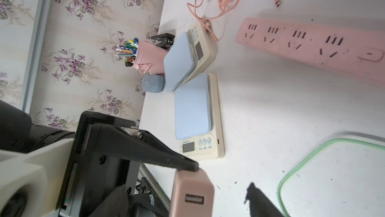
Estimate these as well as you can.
Input: Lateral offset, tool tip to the pink charger block located at (190,213) (m)?
Output: Right: 0.003 metres.
Input: Tell me how far into the scene the pink charger block located at (190,213) sits, measured from the camera.
A. 0.108 metres
B. 0.159 metres
Output: A
